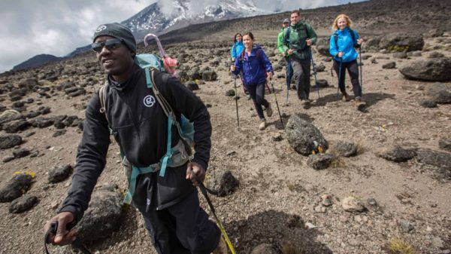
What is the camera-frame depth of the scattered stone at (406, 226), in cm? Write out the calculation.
Edges: (399, 219), (410, 231)
Actual span across the line of sight ≈ 22.4 cm
Span in pixels = √((410 - 399)² + (231 - 219)²) = 16 px
Focal length ≈ 220 px
Depth = focal length · actual span / span in pixels = 220 · 22.4 / 16 = 308.0 cm
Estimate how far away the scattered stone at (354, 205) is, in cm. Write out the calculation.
Edges: (341, 206), (366, 207)
Actual span across the line of sight ≈ 38.2 cm
Span in pixels = √((366 - 341)² + (207 - 206)²) = 25 px
Depth = focal length · actual span / span in pixels = 220 · 38.2 / 25 = 336.2 cm
